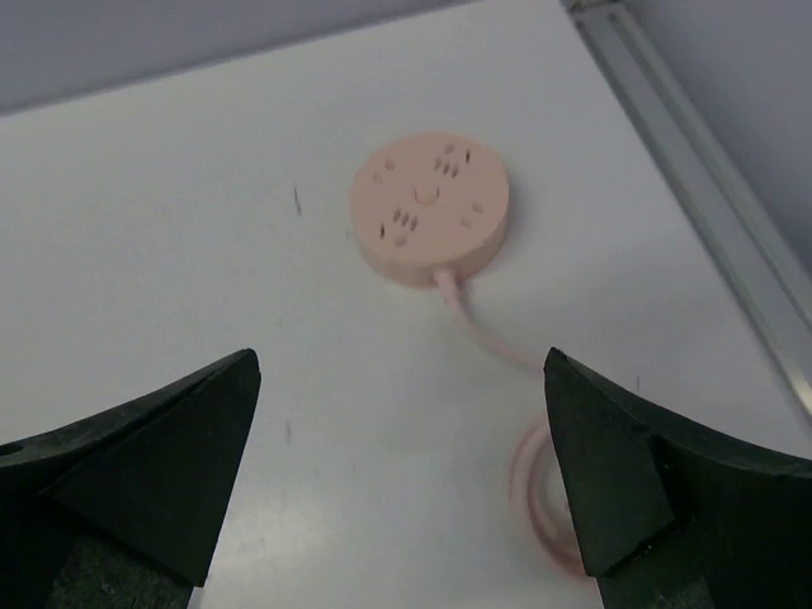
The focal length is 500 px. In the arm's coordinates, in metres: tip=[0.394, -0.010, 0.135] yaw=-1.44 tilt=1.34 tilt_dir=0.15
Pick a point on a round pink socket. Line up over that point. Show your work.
Round pink socket: pixel (429, 197)
Where the gripper would land: (435, 441)
Error right in the picture ≈ 0.001 m
Error up in the picture ≈ 0.133 m
Picture right, in the arm's axes = (cos(yaw), sin(yaw)) = (cos(-1.44), sin(-1.44)) = (0.130, -0.991)
Picture up, in the arm's axes = (-sin(yaw), cos(yaw)) = (0.991, 0.130)
Move = error right × picture right + error up × picture up = 0.001 × (0.130, -0.991) + 0.133 × (0.991, 0.130) = (0.132, 0.016) m
New position = tip + move = (0.394, -0.010) + (0.132, 0.016) = (0.526, 0.006) m
Length of the move = √(0.132² + 0.016²) = 0.133 m
Lined up already (within 0.02 m)? 0.133 ≥ 0.02, so no
